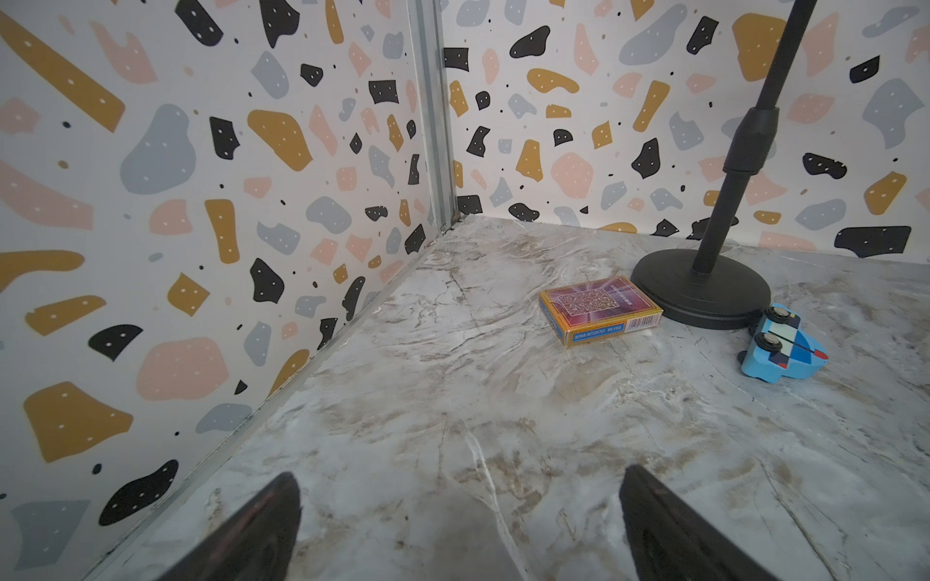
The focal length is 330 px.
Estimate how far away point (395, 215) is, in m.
0.472
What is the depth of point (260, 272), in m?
0.309
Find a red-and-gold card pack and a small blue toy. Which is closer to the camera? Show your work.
Red-and-gold card pack: pixel (596, 309), depth ≈ 29.2 cm
Small blue toy: pixel (782, 352), depth ≈ 23.7 cm
Depths: 23.7 < 29.2
Closer to the camera: small blue toy
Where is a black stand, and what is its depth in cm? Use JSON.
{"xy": [712, 293], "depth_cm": 29.4}
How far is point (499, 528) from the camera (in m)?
0.184
